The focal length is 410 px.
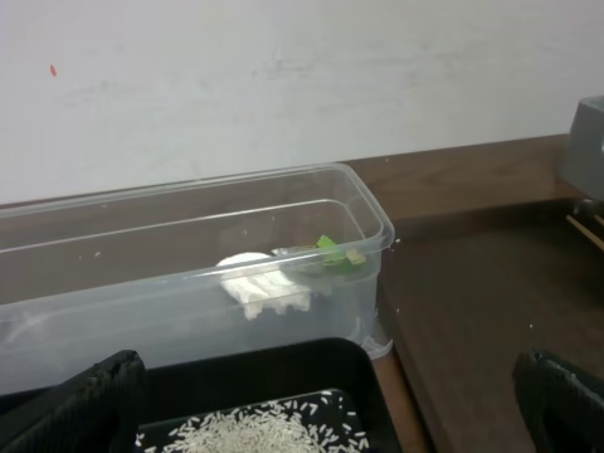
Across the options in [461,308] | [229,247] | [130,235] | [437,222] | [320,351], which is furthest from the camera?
[437,222]

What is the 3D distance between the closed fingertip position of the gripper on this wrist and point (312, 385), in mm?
194

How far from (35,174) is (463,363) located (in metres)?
0.577

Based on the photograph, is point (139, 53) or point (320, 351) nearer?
point (320, 351)

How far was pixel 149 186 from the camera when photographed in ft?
1.961

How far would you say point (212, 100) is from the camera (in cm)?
55.3

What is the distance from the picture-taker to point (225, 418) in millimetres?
267

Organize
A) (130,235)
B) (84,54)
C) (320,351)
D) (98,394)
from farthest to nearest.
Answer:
1. (84,54)
2. (130,235)
3. (320,351)
4. (98,394)

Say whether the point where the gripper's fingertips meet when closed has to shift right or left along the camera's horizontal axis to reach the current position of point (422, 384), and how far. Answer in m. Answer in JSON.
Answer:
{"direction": "right", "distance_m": 0.077}

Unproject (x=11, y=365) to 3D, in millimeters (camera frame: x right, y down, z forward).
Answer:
(-175, 84, 257)

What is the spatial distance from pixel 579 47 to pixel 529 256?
1.348 feet

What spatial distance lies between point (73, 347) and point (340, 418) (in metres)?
0.171

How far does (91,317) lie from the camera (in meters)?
0.247

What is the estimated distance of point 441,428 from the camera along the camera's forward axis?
0.245 meters

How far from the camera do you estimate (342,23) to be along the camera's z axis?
20.81 inches

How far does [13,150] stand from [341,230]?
46.5cm

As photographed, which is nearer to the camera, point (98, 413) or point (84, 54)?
point (98, 413)

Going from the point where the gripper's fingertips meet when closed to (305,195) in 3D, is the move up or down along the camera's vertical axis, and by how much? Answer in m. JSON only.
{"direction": "up", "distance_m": 0.061}

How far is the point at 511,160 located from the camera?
0.580m

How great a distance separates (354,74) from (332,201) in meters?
0.279

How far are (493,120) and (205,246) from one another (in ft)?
1.620

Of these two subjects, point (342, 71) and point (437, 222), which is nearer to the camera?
point (437, 222)

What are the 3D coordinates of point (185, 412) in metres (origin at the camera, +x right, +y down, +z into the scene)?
(-0.075, 0.121, 0.269)

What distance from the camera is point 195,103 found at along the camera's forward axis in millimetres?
553

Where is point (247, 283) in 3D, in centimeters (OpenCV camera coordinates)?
(-3.3, 3.5, 25.6)

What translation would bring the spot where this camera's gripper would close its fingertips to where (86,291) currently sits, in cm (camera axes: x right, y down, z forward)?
(-12.6, 0.3, 14.2)

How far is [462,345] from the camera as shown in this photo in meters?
0.299
